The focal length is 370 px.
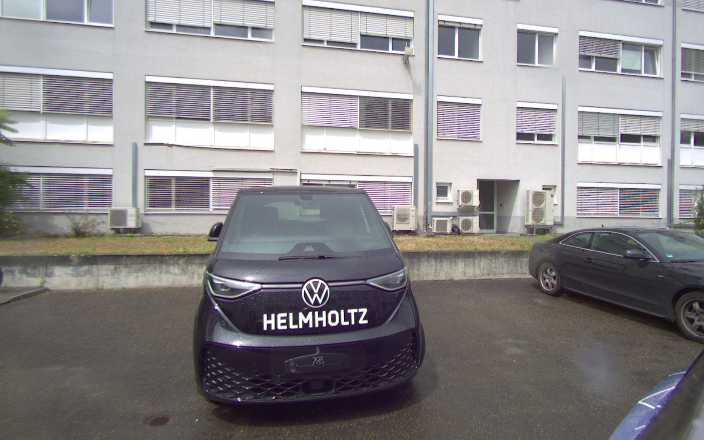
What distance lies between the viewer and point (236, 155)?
1308cm

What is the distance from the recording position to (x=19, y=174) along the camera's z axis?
35.8ft

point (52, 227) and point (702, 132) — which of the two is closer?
point (52, 227)

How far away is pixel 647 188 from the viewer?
1655 cm

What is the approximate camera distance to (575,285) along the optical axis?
6.74 meters

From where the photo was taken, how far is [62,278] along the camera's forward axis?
23.9 ft

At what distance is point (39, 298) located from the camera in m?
6.66

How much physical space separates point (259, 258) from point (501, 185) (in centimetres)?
1540

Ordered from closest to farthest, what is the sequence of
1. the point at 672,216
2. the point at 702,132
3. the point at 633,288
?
the point at 633,288 < the point at 672,216 < the point at 702,132

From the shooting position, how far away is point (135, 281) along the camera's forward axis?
7.55 metres

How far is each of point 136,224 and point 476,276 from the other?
10526mm

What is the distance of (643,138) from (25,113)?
77.8 feet

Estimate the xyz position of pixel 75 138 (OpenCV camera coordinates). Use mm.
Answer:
(-9167, -2608, 12340)

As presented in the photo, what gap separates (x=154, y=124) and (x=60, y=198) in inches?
147

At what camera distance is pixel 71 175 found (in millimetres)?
12276

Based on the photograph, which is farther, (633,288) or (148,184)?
(148,184)

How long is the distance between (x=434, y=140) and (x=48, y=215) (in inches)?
533

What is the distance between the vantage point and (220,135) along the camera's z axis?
13200 millimetres

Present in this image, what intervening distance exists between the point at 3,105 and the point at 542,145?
19.2 metres

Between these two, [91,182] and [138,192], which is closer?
[138,192]

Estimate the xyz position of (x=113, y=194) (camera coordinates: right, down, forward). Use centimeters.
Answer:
(-793, -82, 1240)

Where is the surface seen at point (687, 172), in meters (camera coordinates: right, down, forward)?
(14.86, -2.03, 16.64)

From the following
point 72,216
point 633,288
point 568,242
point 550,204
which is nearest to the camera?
point 633,288
